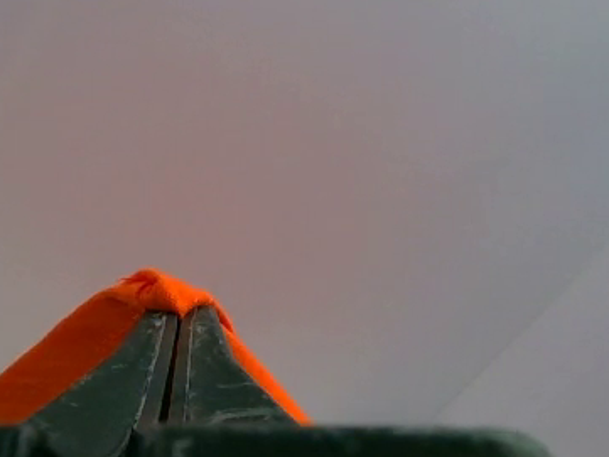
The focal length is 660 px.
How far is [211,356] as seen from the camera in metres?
0.11

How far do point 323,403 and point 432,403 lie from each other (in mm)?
205

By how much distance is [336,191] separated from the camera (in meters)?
0.78

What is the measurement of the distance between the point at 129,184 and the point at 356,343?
1.389 feet

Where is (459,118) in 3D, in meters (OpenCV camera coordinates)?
(0.173, -0.125, 0.789)

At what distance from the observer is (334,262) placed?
84.1cm

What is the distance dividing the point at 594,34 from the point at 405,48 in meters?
0.23

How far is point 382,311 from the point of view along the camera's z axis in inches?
36.32

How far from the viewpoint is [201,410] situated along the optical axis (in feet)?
0.28

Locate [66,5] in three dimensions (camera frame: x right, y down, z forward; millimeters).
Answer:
(-205, -193, 552)

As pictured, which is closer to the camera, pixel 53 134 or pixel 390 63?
pixel 53 134

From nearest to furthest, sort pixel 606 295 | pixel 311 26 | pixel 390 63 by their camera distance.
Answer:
pixel 311 26 → pixel 390 63 → pixel 606 295

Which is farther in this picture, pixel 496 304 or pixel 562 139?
pixel 496 304

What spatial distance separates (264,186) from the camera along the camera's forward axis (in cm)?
73.7

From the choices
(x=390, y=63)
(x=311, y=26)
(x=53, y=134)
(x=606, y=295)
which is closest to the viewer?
(x=53, y=134)

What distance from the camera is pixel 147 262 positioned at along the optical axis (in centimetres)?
73.2

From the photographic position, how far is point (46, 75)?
577 mm

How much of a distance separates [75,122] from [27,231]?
13.2cm

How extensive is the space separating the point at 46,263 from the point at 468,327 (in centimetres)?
62.2

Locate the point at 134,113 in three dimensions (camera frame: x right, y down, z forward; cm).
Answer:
(-16.6, -11.2, 63.0)

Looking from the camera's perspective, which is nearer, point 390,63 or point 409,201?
point 390,63

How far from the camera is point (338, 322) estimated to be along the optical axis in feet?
2.96

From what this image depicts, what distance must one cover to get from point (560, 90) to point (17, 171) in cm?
61.9
